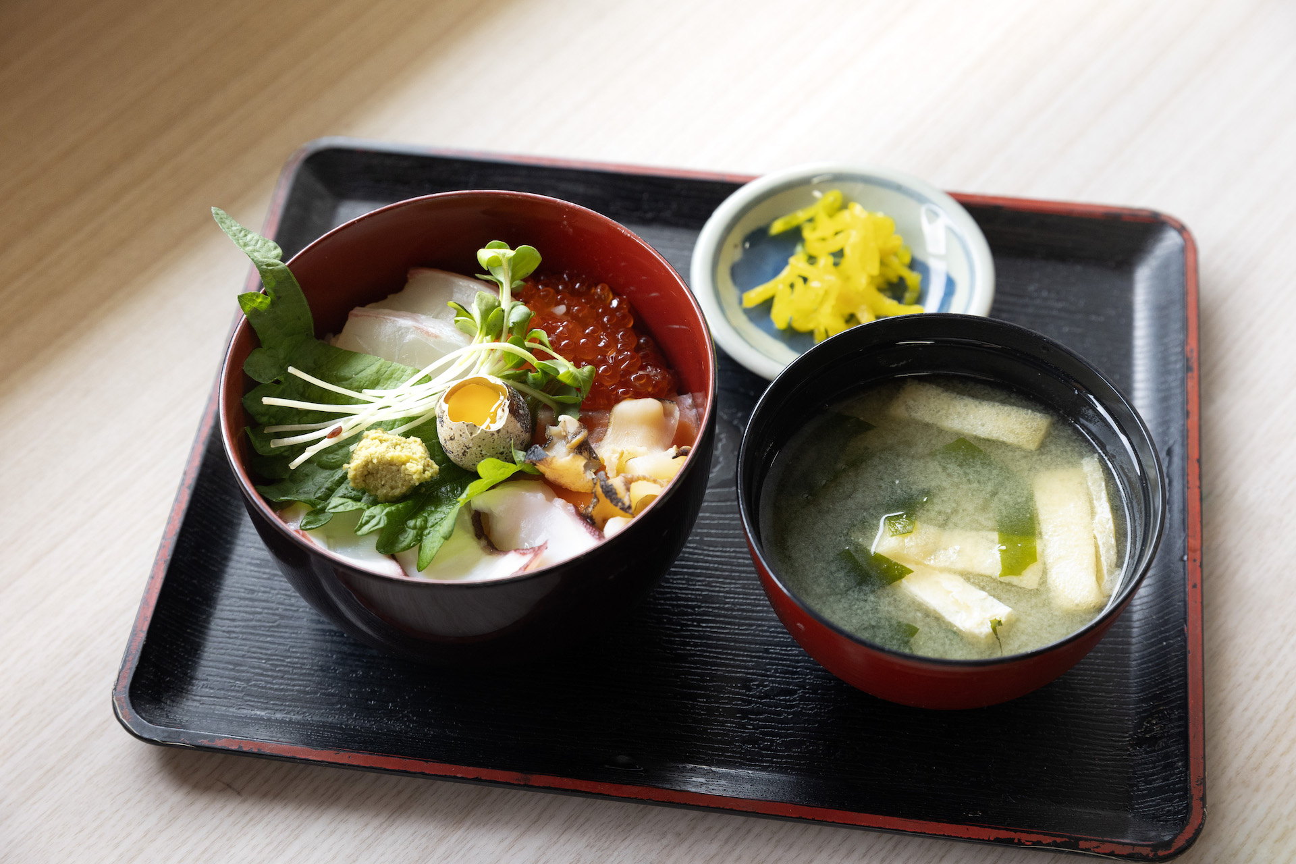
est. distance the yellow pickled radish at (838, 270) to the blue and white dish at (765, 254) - 3 centimetres
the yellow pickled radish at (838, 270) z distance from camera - 46 centimetres
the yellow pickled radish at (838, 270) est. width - 5 centimetres
